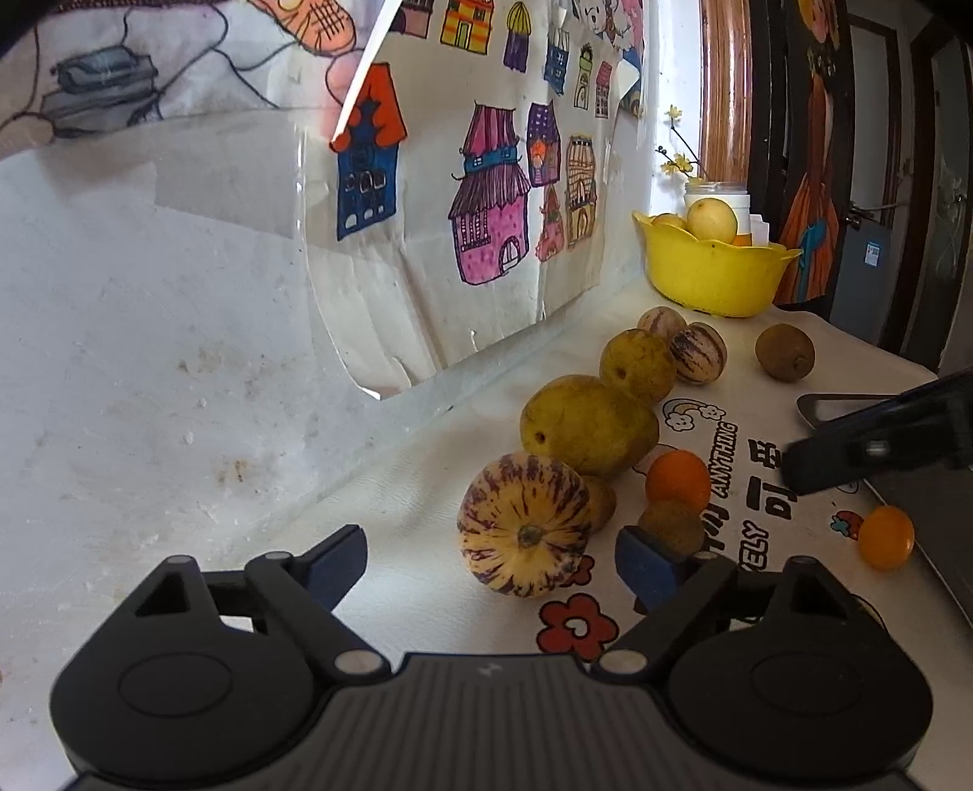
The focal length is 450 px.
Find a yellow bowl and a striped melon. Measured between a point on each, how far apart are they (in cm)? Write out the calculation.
Yellow bowl: pixel (717, 278), depth ~ 42.7 cm
Striped melon: pixel (525, 512), depth ~ 14.4 cm
Difference in the image plane ~ 29.8 cm
Depth difference = 42.7 - 14.4 = 28.3 cm
Distance = sqrt(difference in the image plane**2 + depth difference**2) = sqrt(29.8**2 + 28.3**2) = 41.1 cm
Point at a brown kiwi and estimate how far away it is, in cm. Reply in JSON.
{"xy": [785, 353], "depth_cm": 32.2}
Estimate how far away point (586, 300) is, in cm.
43.2
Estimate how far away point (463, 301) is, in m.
0.25
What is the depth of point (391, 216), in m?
0.19
